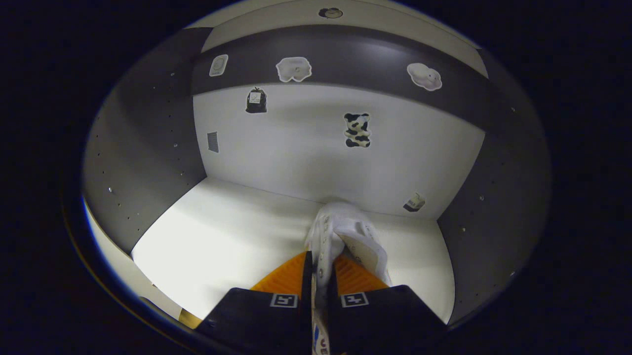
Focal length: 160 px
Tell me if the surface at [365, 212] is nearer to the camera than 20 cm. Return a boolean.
False

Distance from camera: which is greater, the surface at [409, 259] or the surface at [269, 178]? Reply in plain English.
Comparing the surface at [269, 178] and the surface at [409, 259], the more distant object is the surface at [269, 178].

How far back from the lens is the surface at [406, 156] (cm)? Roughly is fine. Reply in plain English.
The distance between the lens and the surface at [406, 156] is 18 cm.

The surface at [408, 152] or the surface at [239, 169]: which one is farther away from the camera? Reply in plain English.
Between the surface at [408, 152] and the surface at [239, 169], the one lying at greater depth is the surface at [239, 169].

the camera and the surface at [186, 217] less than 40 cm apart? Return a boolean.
True

